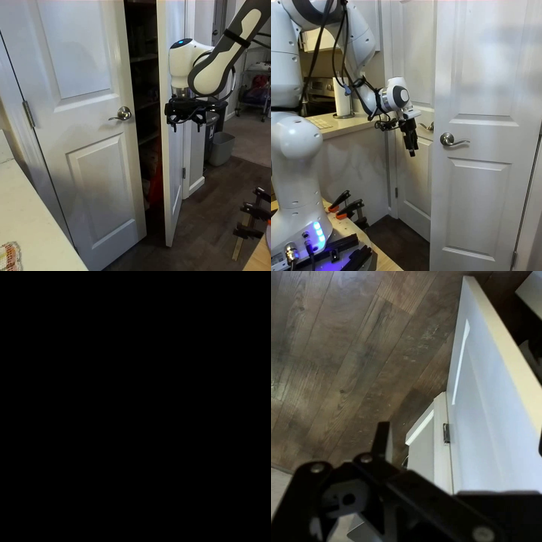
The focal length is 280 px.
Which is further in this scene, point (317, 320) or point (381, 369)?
point (381, 369)

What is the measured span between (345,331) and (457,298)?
44.0 centimetres

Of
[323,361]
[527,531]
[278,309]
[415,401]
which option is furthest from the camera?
[415,401]

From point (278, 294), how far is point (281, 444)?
0.759 m

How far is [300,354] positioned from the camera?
114.7 centimetres

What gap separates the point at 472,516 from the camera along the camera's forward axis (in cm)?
7.4

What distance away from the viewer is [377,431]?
14.1 cm

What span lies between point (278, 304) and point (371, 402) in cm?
52.5

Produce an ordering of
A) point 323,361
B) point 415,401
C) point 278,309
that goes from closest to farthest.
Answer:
point 278,309, point 323,361, point 415,401

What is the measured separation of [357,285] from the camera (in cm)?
97.5

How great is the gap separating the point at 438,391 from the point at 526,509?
1119 millimetres

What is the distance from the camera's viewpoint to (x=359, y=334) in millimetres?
1080

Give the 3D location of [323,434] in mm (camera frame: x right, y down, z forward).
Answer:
(-412, 138, 1389)

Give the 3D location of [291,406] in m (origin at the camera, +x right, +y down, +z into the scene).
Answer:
(-0.533, -0.001, 1.303)

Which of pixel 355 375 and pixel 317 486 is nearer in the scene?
pixel 317 486

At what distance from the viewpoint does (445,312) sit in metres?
1.006

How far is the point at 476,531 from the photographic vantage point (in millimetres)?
69

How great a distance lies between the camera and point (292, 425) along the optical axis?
53.95 inches

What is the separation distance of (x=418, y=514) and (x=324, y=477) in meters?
0.041

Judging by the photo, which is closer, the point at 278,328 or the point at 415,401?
the point at 278,328

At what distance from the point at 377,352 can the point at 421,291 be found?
11.42 inches

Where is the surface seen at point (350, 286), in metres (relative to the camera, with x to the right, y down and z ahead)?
(-0.195, -0.422, 0.977)

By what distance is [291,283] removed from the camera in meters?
0.989
